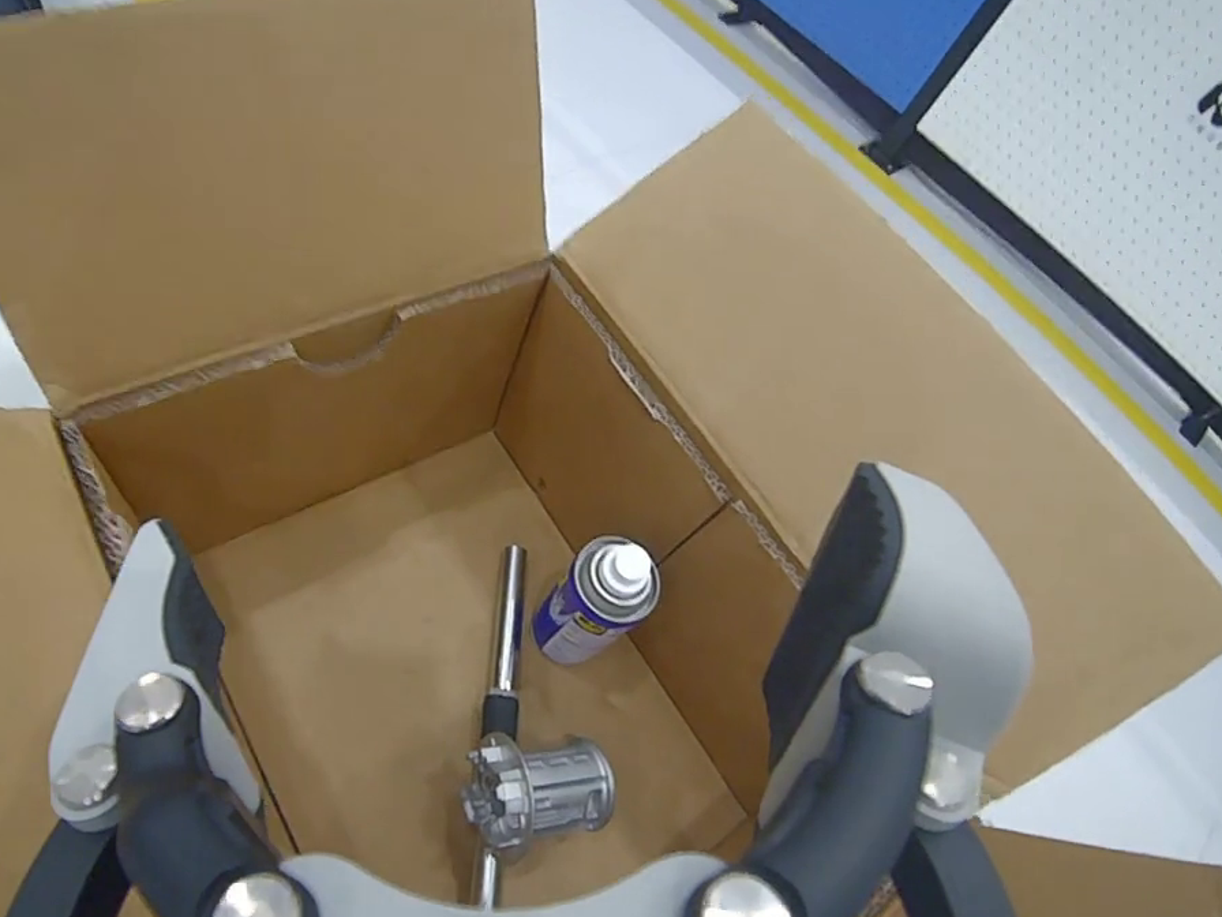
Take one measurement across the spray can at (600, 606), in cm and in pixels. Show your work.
Actual size ≈ 3.8 cm
Edges: (568, 574), (625, 632)
Size in the image = √((625 - 568)² + (632 - 574)²) = 81 px
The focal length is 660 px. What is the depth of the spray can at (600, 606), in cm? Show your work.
Depth = focal length × actual size / size in the image = 660 × 3.8 / 81 = 31.0 cm
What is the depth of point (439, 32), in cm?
25.0
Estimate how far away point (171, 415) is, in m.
0.268
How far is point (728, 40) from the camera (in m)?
2.140
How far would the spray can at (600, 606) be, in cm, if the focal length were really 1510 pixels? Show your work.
Depth = focal length × actual size / size in the image = 1510 × 3.8 / 81 = 70.8 cm
